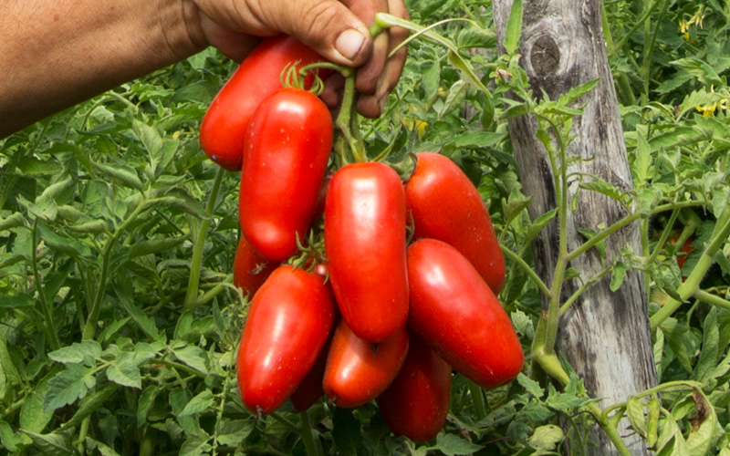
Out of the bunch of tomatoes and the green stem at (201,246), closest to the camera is the bunch of tomatoes.
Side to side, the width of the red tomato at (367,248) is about 3.7 centimetres.
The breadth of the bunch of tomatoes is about 13.5 centimetres.
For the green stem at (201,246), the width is 0.7 centimetres.
